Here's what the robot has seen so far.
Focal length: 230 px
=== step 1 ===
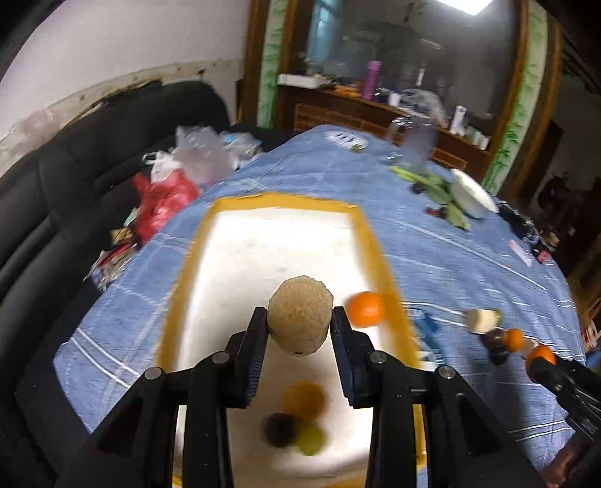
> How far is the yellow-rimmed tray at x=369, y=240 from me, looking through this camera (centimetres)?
The yellow-rimmed tray at x=369, y=240 sits about 25.5 centimeters away.
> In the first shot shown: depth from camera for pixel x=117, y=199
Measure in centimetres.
Around 61.2 centimeters.
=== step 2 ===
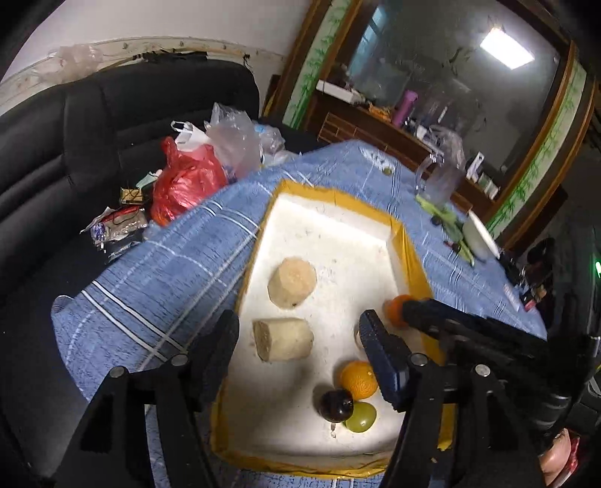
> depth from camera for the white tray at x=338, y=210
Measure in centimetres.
The camera is 30.5 centimeters from the white tray at x=338, y=210.
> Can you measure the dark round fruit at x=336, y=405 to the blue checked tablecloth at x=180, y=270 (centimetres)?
That's roughly 16.1 centimeters.
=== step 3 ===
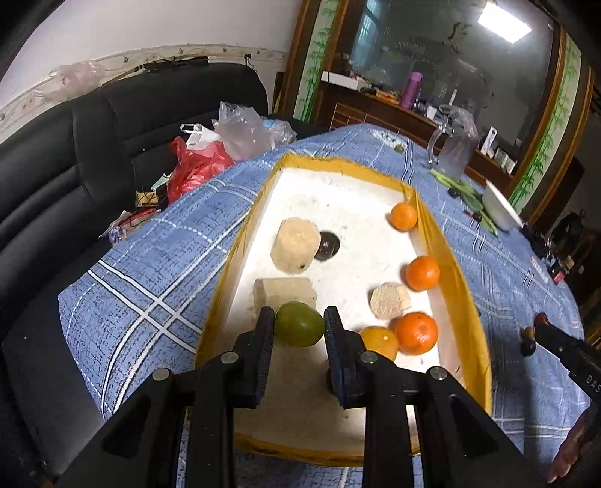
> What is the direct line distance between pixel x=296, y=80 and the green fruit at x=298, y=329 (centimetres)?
Approximately 161.7 centimeters.
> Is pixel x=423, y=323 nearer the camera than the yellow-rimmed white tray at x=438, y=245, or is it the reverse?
Pixel x=423, y=323, it seems.
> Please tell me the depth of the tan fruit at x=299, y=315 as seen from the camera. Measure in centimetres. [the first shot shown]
Roughly 10.5 centimeters from the viewpoint.
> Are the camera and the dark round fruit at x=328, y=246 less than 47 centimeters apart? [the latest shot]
Yes.
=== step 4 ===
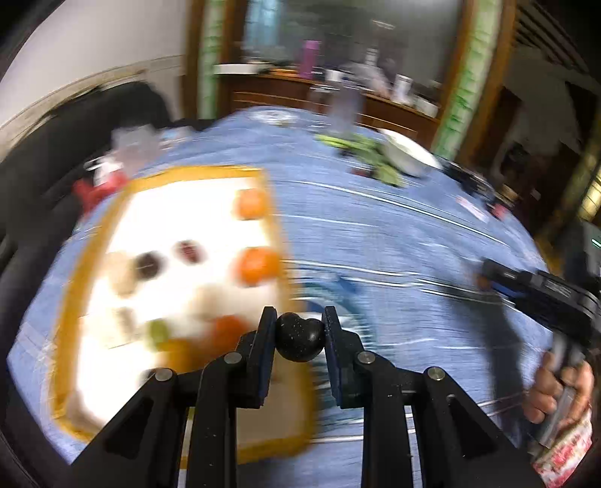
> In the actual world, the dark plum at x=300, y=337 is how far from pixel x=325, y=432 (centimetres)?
My estimate is 10.1 centimeters.
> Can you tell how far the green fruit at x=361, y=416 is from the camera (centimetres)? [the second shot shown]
Depth: 13.4 centimeters.
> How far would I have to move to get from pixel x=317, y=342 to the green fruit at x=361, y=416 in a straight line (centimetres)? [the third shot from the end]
Straight line: 7.6 centimeters.
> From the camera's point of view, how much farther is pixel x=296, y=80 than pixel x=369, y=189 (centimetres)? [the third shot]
About 92.7 centimeters further away.
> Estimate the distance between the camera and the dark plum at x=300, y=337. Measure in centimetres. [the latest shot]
The camera is 10.2 centimeters from the dark plum at x=300, y=337.
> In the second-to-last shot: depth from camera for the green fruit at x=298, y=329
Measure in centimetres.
11.1 centimeters from the camera.
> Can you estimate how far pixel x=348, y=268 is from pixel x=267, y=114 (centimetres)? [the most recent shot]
Close to 53.1 centimeters.
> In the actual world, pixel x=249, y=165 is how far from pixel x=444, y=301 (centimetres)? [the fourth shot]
Around 33.9 centimeters, point to point.
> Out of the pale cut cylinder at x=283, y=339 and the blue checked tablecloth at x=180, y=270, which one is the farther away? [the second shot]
That would be the blue checked tablecloth.
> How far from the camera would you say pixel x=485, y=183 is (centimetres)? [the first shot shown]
Approximately 103.5 centimeters.
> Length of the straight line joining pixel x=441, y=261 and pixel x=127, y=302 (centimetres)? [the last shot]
37.7 centimeters or so.
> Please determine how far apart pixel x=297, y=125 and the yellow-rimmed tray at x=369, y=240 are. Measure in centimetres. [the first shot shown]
That's roughly 118.8 centimeters.
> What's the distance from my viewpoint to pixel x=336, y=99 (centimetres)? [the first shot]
Estimated at 99.3 centimeters.
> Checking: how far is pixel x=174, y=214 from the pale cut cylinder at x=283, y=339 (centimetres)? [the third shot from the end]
Around 52.7 centimeters, point to point.
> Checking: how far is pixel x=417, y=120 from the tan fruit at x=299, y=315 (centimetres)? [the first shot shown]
About 51.8 centimeters.
